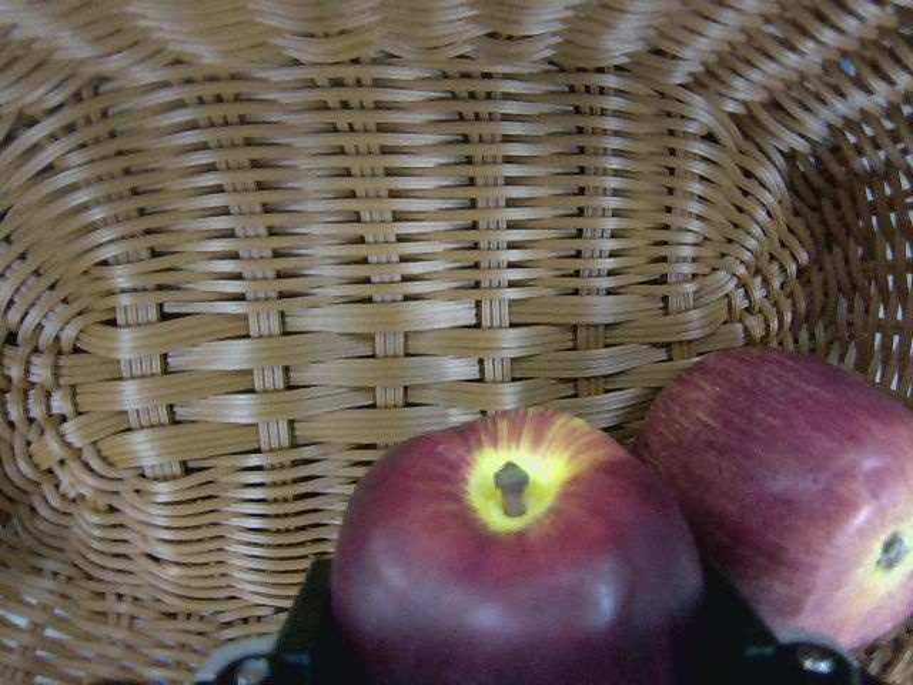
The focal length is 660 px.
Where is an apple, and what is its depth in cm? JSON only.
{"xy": [511, 552], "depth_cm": 12.4}
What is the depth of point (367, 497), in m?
0.141
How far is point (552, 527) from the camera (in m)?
0.128
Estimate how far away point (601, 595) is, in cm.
12.0
